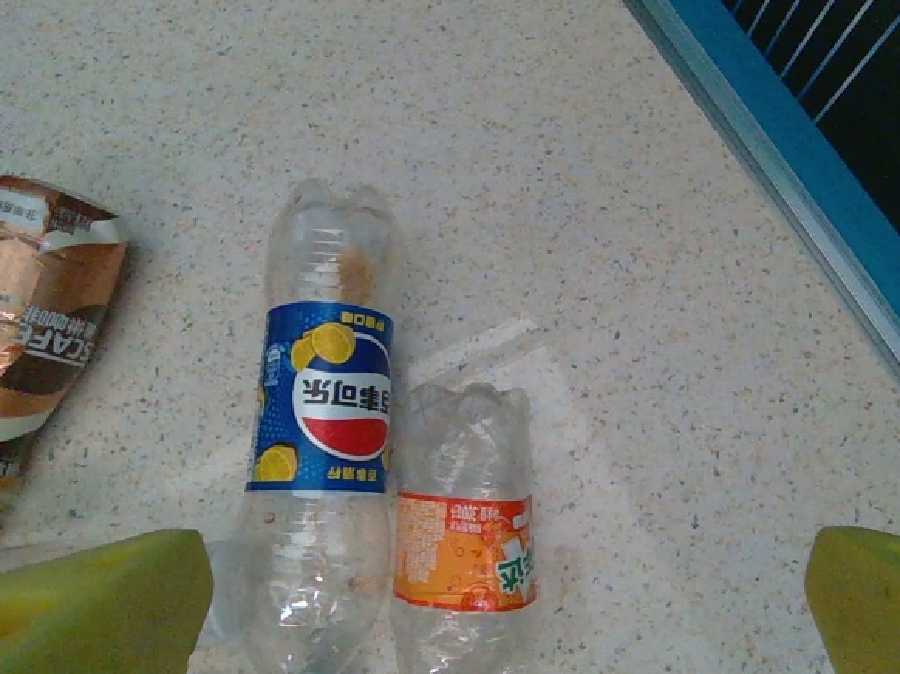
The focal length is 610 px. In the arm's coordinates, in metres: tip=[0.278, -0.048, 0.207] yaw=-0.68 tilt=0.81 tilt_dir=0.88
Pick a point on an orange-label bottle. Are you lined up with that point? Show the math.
Orange-label bottle: at (466, 551)
Where the gripper would land if lowered vertically: (498, 557)
Gap right in the picture ≈ -0.012 m
Gap up in the picture ≈ 0.002 m
Picture right, in the arm's axes = (cos(yaw), sin(yaw)) = (cos(-0.68), sin(-0.68)) = (0.778, -0.629)
Picture up, in the arm's axes = (-sin(yaw), cos(yaw)) = (0.629, 0.778)
Move = gap right * picture right + gap up * picture up = -0.012 * (0.778, -0.629) + 0.002 * (0.629, 0.778) = (-0.008, 0.009) m
New position = tip + move = (0.278, -0.048) + (-0.008, 0.009) = (0.270, -0.039) m
Distance to move = sqrt((-0.008)^2 + 0.009^2) = 0.012 m
Lined up (within 0.02 m)? 0.012 < 0.02, so yes
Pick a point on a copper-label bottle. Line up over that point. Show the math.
Copper-label bottle: at (47, 330)
Where the gripper would land if lowered vertically: (498, 557)
Gap right in the picture ≈ -0.200 m
Gap up in the picture ≈ 0.094 m
Picture right, in the arm's axes = (cos(yaw), sin(yaw)) = (cos(-0.68), sin(-0.68)) = (0.778, -0.629)
Picture up, in the arm's axes = (-sin(yaw), cos(yaw)) = (0.629, 0.778)
Move = gap right * picture right + gap up * picture up = -0.200 * (0.778, -0.629) + 0.094 * (0.629, 0.778) = (-0.096, 0.199) m
New position = tip + move = (0.278, -0.048) + (-0.096, 0.199) = (0.182, 0.151) m
Distance to move = sqrt((-0.096)^2 + 0.199^2) = 0.221 m
Lined up before the move (within 0.02 m)? 0.221 >= 0.02, so no
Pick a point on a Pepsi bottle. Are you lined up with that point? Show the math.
Pepsi bottle: at (327, 422)
Where the gripper would land if lowered vertically: (498, 557)
Gap right in the picture ≈ -0.068 m
Gap up in the picture ≈ 0.051 m
Picture right, in the arm's axes = (cos(yaw), sin(yaw)) = (cos(-0.68), sin(-0.68)) = (0.778, -0.629)
Picture up, in the arm's axes = (-sin(yaw), cos(yaw)) = (0.629, 0.778)
Move = gap right * picture right + gap up * picture up = -0.068 * (0.778, -0.629) + 0.051 * (0.629, 0.778) = (-0.021, 0.082) m
New position = tip + move = (0.278, -0.048) + (-0.021, 0.082) = (0.257, 0.034) m
Distance to move = sqrt((-0.021)^2 + 0.082^2) = 0.085 m
Lined up (within 0.02 m)? 0.085 >= 0.02, so no
